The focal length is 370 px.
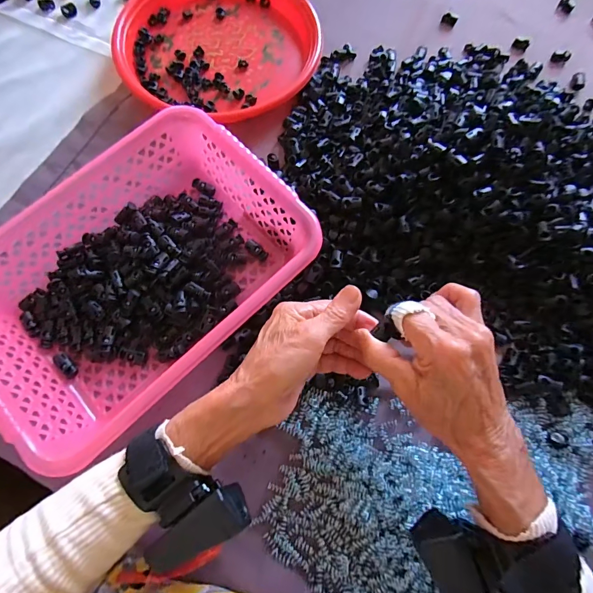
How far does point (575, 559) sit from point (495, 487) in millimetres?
67

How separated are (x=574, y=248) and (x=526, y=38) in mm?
320

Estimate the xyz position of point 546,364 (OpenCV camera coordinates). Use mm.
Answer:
(238, 64, 369)

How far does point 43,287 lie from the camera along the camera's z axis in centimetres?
38.0

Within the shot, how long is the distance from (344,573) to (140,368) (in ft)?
0.854

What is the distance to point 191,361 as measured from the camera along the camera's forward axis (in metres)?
0.301

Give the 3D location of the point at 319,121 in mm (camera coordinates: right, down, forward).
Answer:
(26, -209, 429)

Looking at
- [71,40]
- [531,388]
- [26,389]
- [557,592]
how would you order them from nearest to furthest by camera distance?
[557,592], [26,389], [531,388], [71,40]

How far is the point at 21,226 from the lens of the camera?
32.7 cm

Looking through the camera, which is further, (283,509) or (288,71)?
(288,71)

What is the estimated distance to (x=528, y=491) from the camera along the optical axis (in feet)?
0.833

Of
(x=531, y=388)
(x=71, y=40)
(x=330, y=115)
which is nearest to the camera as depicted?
(x=531, y=388)

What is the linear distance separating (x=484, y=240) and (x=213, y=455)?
32.0cm

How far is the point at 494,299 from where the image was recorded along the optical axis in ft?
1.288

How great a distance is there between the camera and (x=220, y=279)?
1.243 ft

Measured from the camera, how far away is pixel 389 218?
0.371 m

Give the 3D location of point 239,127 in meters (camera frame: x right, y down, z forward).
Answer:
(-0.071, -0.210, 0.442)

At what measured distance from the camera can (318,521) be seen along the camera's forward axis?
0.337 meters

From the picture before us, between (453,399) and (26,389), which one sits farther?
(26,389)

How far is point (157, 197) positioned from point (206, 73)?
0.589ft

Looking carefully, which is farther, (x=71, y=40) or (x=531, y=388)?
(x=71, y=40)

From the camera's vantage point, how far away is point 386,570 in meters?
0.326

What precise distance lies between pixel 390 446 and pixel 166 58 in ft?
1.744
